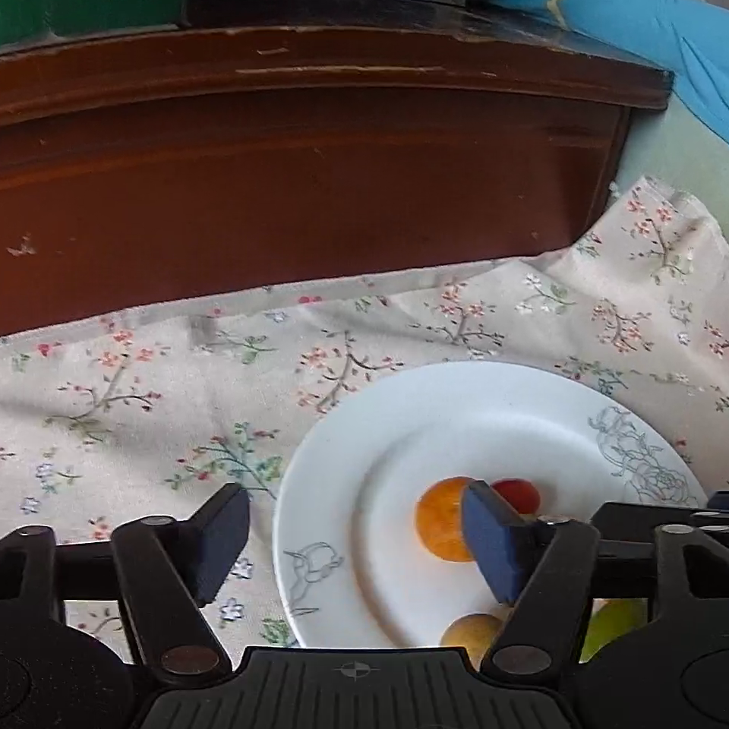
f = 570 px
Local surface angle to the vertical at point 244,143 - 1°
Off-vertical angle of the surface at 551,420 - 74°
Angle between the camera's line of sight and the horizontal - 45°
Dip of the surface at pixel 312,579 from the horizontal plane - 14°
